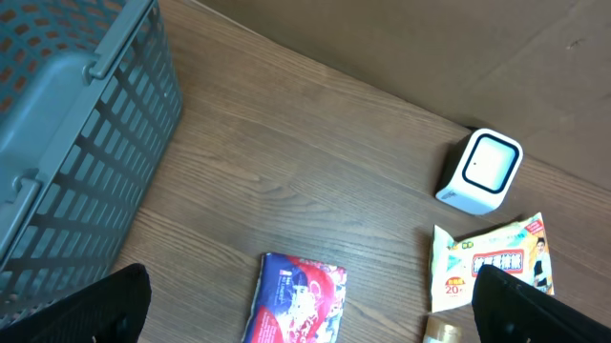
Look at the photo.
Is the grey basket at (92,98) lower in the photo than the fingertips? no
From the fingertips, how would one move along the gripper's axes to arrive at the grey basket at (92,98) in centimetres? 17.4 cm to the left, 1.6 cm up and 18.0 cm forward
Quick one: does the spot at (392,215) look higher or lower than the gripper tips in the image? higher
